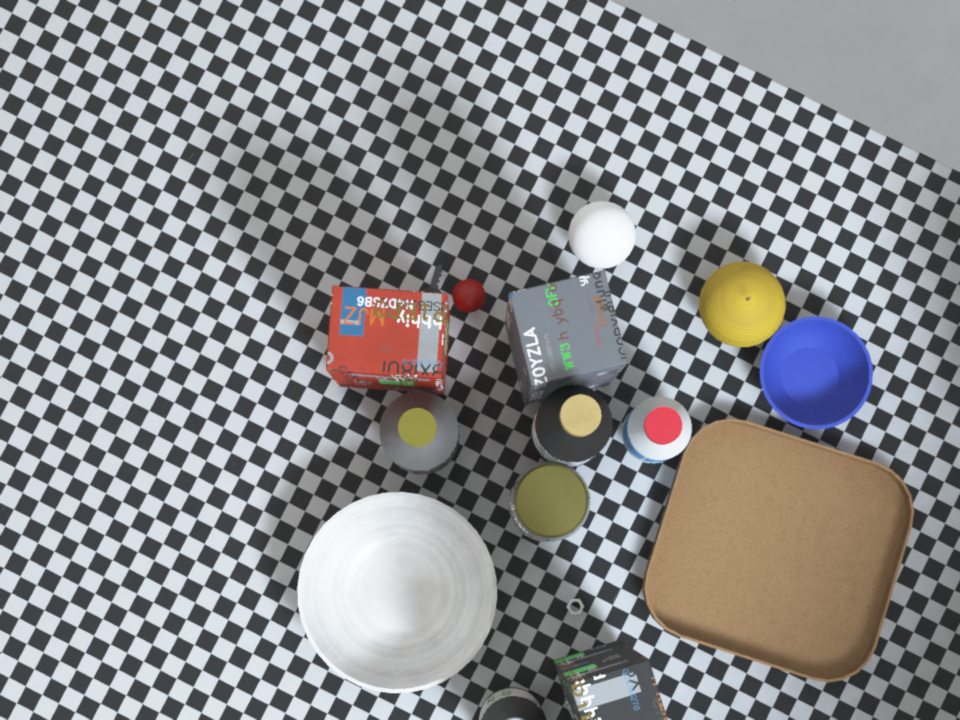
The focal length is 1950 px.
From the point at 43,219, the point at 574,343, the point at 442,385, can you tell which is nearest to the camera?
the point at 574,343

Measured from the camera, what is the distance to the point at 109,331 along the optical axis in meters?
1.664

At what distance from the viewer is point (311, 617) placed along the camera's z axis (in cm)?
160.2

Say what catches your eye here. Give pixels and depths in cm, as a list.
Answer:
- box (388, 339): 150.1 cm
- jar (549, 501): 154.1 cm

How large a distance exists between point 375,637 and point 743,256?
1.481ft

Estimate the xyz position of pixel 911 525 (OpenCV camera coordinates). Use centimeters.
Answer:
(36.1, 13.9, 162.9)

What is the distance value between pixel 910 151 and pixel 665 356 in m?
0.278

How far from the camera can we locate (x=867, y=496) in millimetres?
1650

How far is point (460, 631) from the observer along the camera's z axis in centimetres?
162.1

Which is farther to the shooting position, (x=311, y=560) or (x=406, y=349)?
(x=311, y=560)

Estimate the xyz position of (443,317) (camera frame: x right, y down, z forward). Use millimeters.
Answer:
(-28, -33, 1503)

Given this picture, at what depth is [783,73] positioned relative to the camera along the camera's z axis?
2.559 metres

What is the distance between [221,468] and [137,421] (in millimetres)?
82

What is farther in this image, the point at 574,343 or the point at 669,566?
the point at 669,566

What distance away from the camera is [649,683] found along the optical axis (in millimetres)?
1358

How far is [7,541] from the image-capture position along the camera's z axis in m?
1.647

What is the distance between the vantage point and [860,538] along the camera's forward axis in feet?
5.401

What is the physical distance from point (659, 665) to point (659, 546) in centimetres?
10.0
